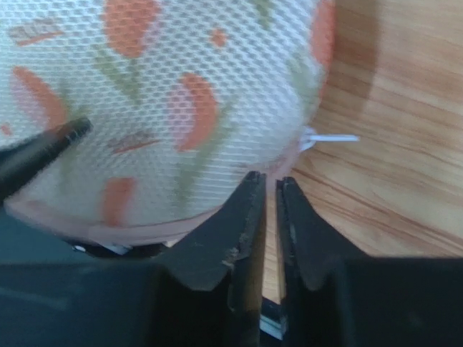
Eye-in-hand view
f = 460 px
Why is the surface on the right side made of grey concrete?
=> It isn't, it looks like wood
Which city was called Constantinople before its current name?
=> Istanbul
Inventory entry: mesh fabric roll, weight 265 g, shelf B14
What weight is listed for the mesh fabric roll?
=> The listed weight is 265 g.
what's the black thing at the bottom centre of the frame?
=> the gripper's fingers
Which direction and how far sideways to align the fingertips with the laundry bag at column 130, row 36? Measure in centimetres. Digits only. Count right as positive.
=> -4.6
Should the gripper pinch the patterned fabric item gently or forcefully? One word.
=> Gently
